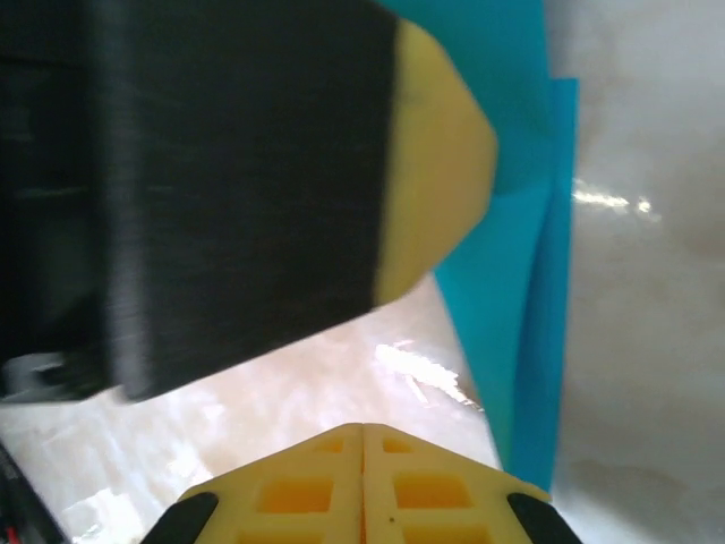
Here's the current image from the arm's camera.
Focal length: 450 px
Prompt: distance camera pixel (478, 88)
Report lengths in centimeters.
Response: 9

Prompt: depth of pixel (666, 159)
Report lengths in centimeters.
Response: 7

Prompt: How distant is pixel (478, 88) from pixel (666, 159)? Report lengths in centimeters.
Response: 4

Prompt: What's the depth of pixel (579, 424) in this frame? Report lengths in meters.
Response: 0.09

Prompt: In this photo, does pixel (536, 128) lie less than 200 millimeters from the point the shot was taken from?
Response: Yes.

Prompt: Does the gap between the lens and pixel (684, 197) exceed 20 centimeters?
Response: No.

